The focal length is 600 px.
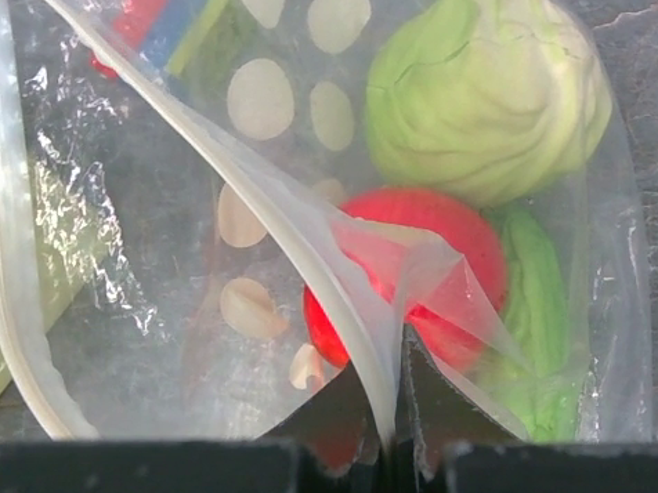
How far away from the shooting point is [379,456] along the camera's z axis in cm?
6.9

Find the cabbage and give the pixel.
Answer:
(485, 87)

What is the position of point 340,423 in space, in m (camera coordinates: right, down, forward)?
(0.002, 0.025, 0.084)

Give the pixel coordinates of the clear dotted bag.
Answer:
(273,198)

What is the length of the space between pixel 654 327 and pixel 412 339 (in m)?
0.196

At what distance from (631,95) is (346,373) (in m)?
0.254

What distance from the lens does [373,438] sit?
0.258ft

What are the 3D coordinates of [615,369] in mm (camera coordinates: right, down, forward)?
(134, 58, 264)

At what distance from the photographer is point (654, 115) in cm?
28.2

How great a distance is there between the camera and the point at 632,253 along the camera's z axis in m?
0.272

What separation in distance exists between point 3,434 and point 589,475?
0.363 m

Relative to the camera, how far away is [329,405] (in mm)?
91

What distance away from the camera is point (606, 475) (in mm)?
31

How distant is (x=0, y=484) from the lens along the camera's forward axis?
0.034m

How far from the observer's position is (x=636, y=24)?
29.2 cm

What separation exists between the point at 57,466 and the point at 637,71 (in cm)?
32.2
